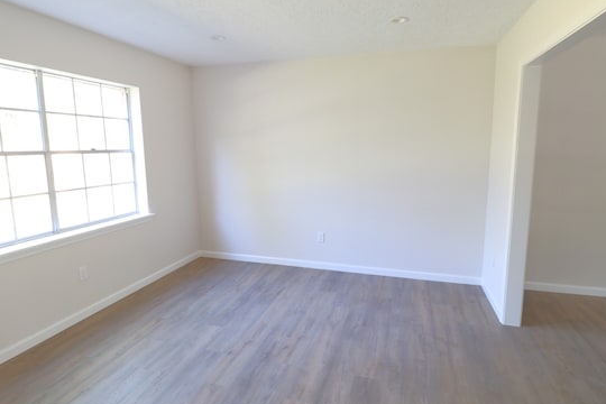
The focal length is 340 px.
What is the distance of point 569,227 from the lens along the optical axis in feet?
11.2

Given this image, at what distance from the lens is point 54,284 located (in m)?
2.78

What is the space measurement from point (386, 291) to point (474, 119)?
202cm

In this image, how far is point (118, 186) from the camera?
3587 mm

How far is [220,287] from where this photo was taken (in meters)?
3.73

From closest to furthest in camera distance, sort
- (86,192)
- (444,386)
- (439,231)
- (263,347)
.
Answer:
(444,386)
(263,347)
(86,192)
(439,231)

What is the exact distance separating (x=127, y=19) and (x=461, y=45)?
10.1 feet

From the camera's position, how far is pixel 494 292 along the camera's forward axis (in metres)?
3.22

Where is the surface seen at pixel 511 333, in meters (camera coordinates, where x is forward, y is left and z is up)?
(2.77, -1.70, -1.08)

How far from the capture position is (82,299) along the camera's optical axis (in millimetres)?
3031

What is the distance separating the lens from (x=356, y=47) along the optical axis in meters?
3.49

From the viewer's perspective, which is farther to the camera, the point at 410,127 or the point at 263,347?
the point at 410,127

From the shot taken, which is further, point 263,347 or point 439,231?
point 439,231

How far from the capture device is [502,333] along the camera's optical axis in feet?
9.11

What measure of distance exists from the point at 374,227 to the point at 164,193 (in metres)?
2.51

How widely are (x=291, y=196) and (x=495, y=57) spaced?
264 centimetres

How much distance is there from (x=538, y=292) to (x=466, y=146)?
1.70m

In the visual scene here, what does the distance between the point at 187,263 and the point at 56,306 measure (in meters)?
1.76

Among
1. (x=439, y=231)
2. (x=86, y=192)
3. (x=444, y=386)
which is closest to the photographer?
(x=444, y=386)

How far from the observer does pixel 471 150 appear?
3581mm

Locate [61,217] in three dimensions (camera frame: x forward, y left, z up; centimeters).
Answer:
(296, 209, -13)

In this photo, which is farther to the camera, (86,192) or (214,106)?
(214,106)

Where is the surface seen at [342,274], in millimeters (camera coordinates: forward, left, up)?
(4108, -483, -876)
